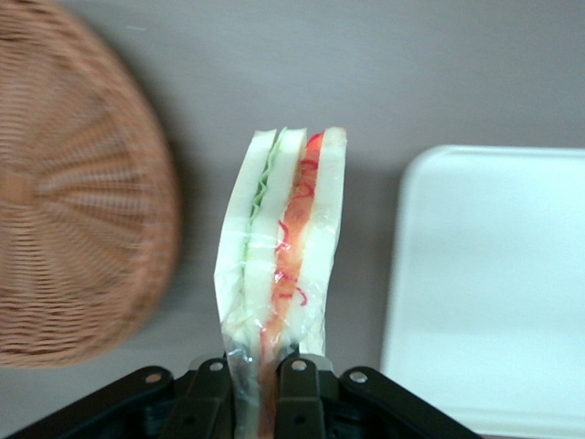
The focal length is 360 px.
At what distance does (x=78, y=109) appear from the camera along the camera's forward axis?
26.7 cm

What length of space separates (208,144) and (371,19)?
0.15m

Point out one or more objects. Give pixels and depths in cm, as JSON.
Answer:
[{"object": "sandwich", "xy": [279, 274], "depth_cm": 13.3}]

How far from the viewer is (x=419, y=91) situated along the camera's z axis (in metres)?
0.26

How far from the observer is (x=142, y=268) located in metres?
0.28

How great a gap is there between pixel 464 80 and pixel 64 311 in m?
0.38

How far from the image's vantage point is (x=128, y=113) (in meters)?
0.22

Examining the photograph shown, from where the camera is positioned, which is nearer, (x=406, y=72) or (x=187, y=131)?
(x=406, y=72)

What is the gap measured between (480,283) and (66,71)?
1.205ft

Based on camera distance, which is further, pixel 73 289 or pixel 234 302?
pixel 73 289

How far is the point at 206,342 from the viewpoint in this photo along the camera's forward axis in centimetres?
33.8

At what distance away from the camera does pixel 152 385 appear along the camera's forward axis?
10.4 cm

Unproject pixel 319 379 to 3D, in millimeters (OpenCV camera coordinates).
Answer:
(8, 52, 119)

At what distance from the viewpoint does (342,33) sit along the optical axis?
0.25 meters

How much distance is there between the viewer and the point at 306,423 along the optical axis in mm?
84

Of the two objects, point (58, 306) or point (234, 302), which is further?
point (58, 306)

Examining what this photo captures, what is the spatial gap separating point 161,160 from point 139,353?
21.7 centimetres

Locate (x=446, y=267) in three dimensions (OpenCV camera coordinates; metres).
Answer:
(0.128, 0.036, 0.298)
